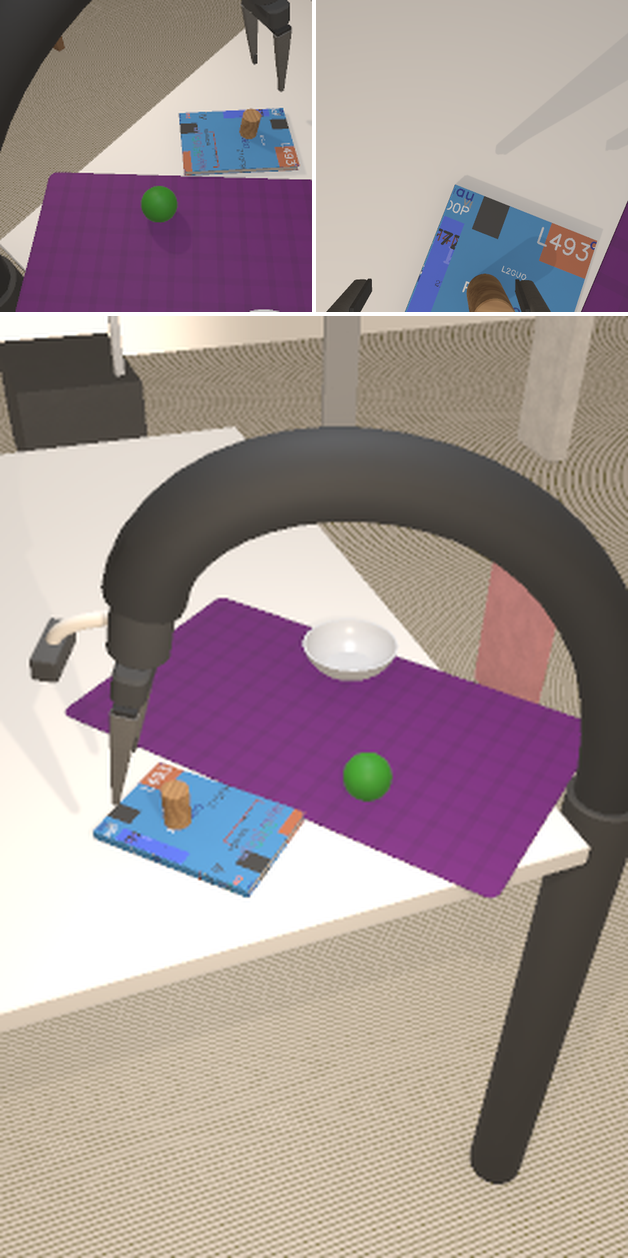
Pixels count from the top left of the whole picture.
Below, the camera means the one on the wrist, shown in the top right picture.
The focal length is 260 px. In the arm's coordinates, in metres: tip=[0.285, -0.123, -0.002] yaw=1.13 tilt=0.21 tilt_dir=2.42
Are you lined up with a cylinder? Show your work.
Cylinder: at (487, 295)
Where the gripper would land: (445, 241)
Error right in the image ≈ 0.028 m
Error up in the image ≈ -0.027 m
Image right, in the arm's axes = (cos(yaw), sin(yaw)) = (cos(1.13), sin(1.13)) = (0.427, 0.904)
Image up, in the arm's axes = (-sin(yaw), cos(yaw)) = (-0.904, 0.427)
Move = error right * image right + error up * image up = 0.028 * (0.427, 0.904) + (-0.027) * (-0.904, 0.427) = (0.036, 0.014) m
Goal = tip + move = (0.285, -0.123) + (0.036, 0.014) = (0.321, -0.109) m
Distance to move = sqrt(0.036^2 + 0.014^2) = 0.039 m
Lined up (within 0.02 m)? 0.039 >= 0.02, so no
